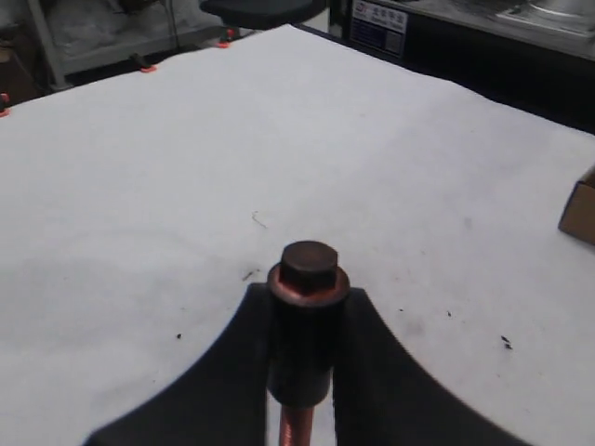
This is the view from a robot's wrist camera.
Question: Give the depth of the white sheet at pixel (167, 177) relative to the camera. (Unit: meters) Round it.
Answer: about 0.48 m

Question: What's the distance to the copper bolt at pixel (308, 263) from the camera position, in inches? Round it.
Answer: about 4 in

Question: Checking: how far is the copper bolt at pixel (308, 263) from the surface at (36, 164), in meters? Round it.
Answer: about 0.49 m

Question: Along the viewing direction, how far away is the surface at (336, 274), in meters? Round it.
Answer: about 0.11 m

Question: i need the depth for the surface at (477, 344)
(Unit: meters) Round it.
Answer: about 0.30 m

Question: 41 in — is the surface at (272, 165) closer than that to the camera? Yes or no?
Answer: yes

